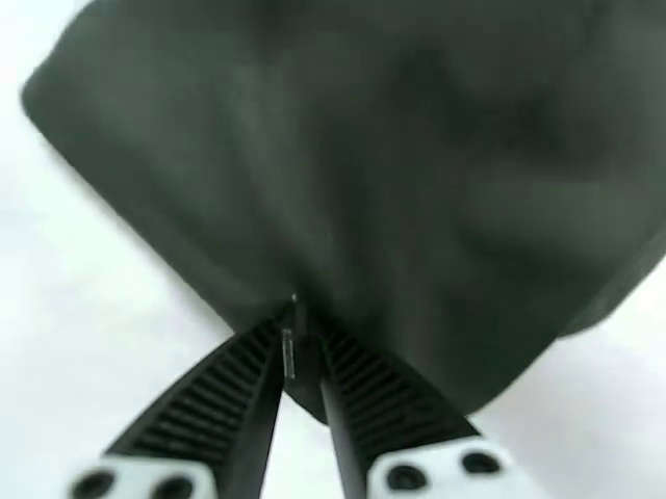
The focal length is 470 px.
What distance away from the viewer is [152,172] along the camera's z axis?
0.139 metres

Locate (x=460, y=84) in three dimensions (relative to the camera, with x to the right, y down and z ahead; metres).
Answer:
(0.037, -0.042, 0.126)

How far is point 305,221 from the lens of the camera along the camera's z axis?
0.452 ft

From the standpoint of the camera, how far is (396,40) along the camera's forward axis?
0.407ft

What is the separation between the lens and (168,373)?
0.158 metres

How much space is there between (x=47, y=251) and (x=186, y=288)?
0.153 feet

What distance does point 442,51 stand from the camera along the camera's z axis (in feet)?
0.407

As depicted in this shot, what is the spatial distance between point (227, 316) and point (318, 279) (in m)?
0.032

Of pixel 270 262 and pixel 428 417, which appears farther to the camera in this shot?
pixel 270 262

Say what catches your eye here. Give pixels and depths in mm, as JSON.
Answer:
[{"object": "dark shirt", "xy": [395, 177], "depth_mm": 134}]

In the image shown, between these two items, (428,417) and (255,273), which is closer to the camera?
(428,417)

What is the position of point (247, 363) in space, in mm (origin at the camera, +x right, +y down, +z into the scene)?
(-16, 26, 103)

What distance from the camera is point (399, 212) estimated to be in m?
0.136

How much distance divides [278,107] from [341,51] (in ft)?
0.074

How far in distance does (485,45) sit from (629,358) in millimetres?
99

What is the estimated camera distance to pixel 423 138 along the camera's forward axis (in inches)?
5.17

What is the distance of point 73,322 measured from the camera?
0.515 ft
